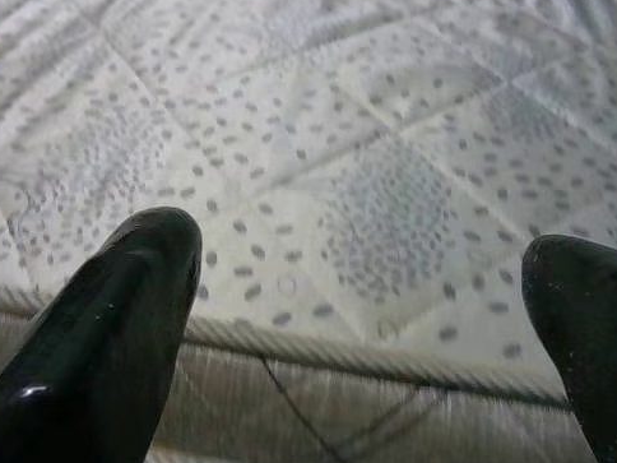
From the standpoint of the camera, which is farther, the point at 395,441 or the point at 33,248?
the point at 33,248

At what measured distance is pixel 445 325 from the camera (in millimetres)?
215

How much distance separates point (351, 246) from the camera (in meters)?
0.239

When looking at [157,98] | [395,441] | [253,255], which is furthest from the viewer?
[157,98]

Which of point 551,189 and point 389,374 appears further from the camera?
point 551,189

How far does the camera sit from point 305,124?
29.4 centimetres

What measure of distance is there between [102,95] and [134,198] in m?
0.091

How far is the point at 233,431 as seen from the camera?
217 millimetres

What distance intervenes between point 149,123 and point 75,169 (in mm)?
48

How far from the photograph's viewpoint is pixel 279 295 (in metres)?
0.223

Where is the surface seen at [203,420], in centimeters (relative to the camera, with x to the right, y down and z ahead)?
(-4.3, 7.7, 21.7)

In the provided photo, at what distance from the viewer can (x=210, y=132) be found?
0.289 m

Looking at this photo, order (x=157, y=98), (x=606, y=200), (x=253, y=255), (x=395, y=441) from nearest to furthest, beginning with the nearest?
(x=395, y=441)
(x=253, y=255)
(x=606, y=200)
(x=157, y=98)

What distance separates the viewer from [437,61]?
339 mm

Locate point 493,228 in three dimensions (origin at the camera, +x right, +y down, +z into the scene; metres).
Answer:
(0.090, -0.001, 0.248)

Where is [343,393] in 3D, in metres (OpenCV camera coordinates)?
(0.014, 0.063, 0.203)

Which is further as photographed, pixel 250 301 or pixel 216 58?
pixel 216 58

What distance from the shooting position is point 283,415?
0.683 ft

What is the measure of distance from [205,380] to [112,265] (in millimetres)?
145

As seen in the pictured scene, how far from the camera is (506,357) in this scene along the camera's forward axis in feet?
0.678

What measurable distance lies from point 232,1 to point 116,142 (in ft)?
0.546

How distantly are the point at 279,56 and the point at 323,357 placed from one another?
0.697 ft

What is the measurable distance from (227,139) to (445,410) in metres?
0.175
